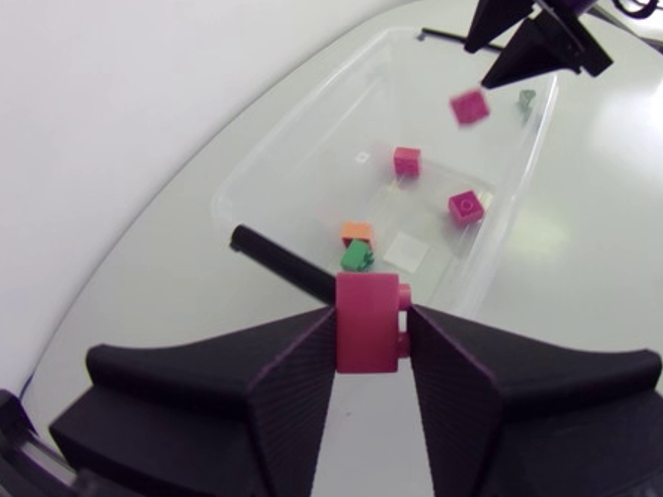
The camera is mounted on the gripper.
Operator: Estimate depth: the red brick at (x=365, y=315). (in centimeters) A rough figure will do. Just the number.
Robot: 10
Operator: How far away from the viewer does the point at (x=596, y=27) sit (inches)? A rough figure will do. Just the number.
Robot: 21
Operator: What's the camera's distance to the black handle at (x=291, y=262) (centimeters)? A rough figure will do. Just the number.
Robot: 19
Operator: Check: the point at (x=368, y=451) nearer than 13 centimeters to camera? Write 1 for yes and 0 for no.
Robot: 0
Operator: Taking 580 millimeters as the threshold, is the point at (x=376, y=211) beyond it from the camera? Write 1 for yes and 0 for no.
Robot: 0
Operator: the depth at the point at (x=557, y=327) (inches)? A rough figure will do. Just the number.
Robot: 12
